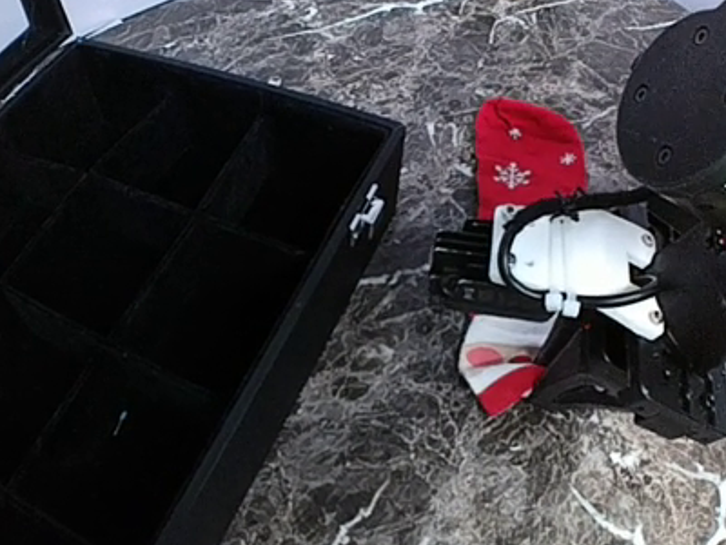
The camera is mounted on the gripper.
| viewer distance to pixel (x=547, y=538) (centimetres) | 28.6 |
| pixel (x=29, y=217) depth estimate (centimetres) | 36.0 |
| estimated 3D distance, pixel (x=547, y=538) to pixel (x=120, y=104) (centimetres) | 38.3 |
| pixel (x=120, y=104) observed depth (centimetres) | 40.4 |
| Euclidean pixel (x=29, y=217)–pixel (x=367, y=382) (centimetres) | 23.8 |
